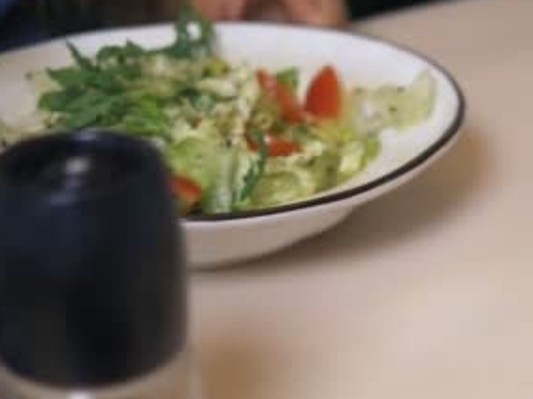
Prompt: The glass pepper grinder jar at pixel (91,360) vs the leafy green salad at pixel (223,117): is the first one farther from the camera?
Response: no

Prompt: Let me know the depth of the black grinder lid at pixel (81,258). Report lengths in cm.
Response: 56.8 cm

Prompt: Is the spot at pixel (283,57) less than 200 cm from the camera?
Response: yes

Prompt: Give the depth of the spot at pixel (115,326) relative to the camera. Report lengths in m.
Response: 0.580 m

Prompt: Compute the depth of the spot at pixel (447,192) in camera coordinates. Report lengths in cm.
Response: 86.4 cm

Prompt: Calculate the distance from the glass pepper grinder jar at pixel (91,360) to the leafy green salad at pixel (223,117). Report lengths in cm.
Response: 28.0 cm

